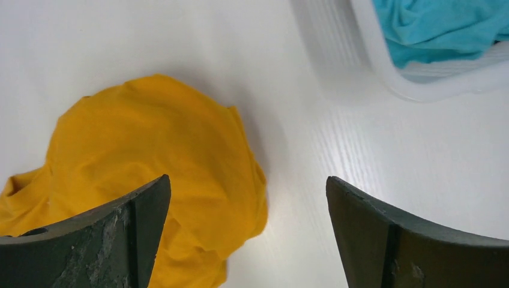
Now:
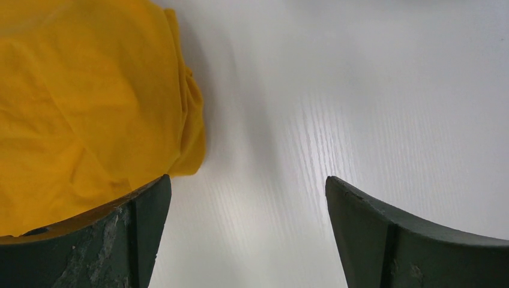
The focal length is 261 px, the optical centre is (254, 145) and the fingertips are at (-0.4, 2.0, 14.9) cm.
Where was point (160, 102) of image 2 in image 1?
[241, 193]
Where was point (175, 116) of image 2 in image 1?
[251, 200]
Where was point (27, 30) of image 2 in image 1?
[146, 153]
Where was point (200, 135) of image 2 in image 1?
[264, 205]
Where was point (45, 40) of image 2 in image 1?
[158, 158]
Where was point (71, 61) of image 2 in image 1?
[176, 171]
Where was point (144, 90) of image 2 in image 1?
[230, 187]
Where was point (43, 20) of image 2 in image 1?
[153, 141]
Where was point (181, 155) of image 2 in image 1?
[254, 226]
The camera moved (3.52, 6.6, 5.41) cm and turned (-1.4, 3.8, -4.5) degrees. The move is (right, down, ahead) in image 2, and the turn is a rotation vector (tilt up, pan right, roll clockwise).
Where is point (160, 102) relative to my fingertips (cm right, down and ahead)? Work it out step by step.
In image 1: (241, 193)
Lens distortion: small
Without the rotation = (241, 193) rotated by (1.4, -3.8, 4.5) degrees = (220, 185)
Shift in y = 185 - 102 = 83 px
Pixels from centre = 185 - 145 = 40 px
Depth = (focal length * move down - pixels from centre * move ahead) / shift = (261 * 6.6 - 40 * 5.41) / 83 = (1722.6 - 216.4) / 83 = 1506.2 / 83 = 18.1 cm
Right of the camera = (x - centre x) * depth / focal length = (160 - 254) * 18.1 / 261 = -6.5 cm
Down from the camera = (y - centre y) * depth / focal length = (102 - 145) * 18.1 / 261 = -3.0 cm
From the fingertips = (right, down, depth) - fingertips = (-6.5, -3.0, 18.1) - (-0.4, 2.0, 14.9) = (-6.1, -5.0, 3.2) cm
Between the fingers? no
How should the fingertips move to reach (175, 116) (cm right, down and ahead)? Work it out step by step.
In image 1: (251, 200)
Lens distortion: small
Without the rotation = (251, 200) rotated by (1.4, -3.8, 4.5) degrees = (230, 192)
Shift in y = 192 - 116 = 76 px
Pixels from centre = 192 - 145 = 47 px
Depth = (focal length * move down - pixels from centre * move ahead) / shift = (261 * 6.6 - 47 * 5.41) / 76 = (1722.6 - 254.27) / 76 = 1468.33 / 76 = 19.3 cm
Right of the camera = (x - centre x) * depth / focal length = (175 - 254) * 19.3 / 261 = -5.8 cm
Down from the camera = (y - centre y) * depth / focal length = (116 - 145) * 19.3 / 261 = -2.1 cm
From the fingertips = (right, down, depth) - fingertips = (-5.8, -2.1, 19.3) - (-0.4, 2.0, 14.9) = (-5.4, -4.1, 4.4) cm
Between the fingers? no
